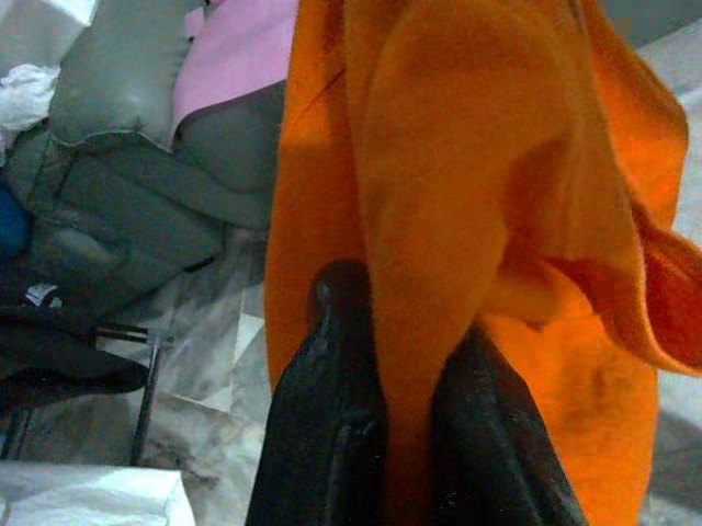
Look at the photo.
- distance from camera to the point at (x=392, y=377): 2.4 inches.
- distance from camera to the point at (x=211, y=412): 42.4 inches.
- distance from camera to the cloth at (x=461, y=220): 2.4 inches.
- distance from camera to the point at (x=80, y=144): 32.5 inches.
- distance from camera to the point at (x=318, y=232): 4.0 inches.
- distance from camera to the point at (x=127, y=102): 31.4 inches.
